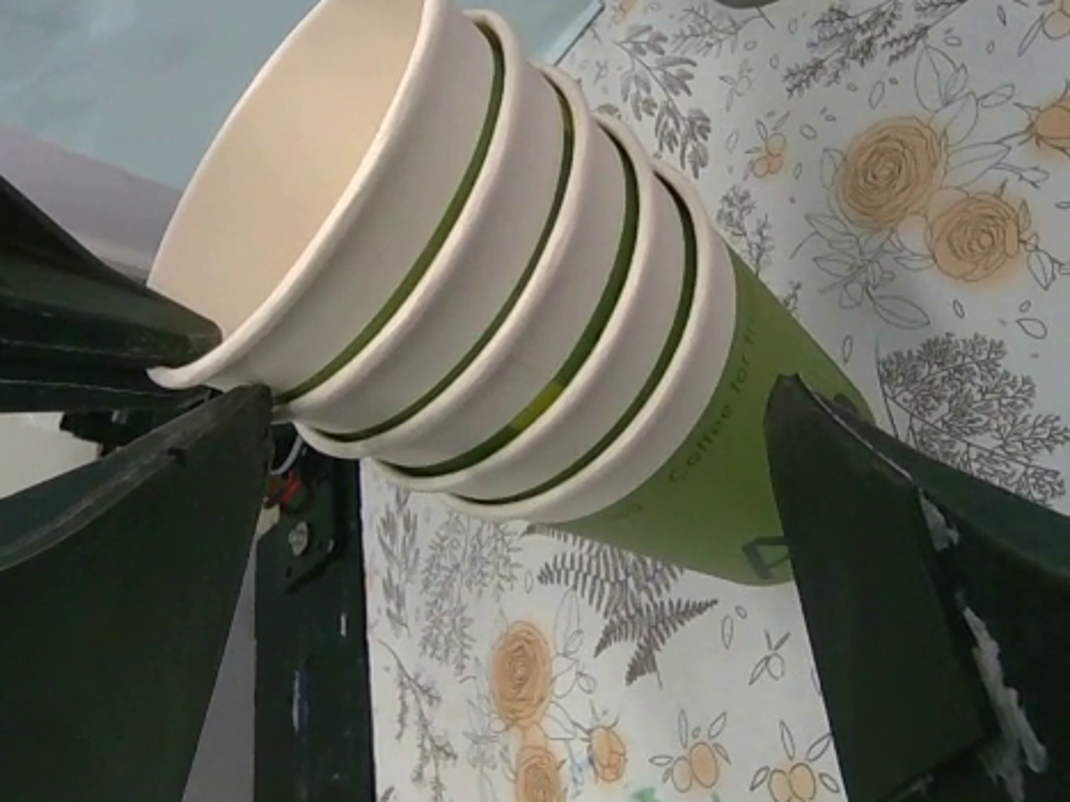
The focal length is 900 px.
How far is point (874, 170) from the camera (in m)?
0.298
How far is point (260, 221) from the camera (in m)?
0.193
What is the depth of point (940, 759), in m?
0.088
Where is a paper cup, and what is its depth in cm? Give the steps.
Location: (356, 232)
Edges: (200, 383), (452, 5)
Apparent size = √((452 - 200)² + (383 - 5)²) = 454 px
True size ≈ 7.1 cm
Depth = focal length · true size / apparent size = 900 · 7.1 / 454 = 14.1 cm
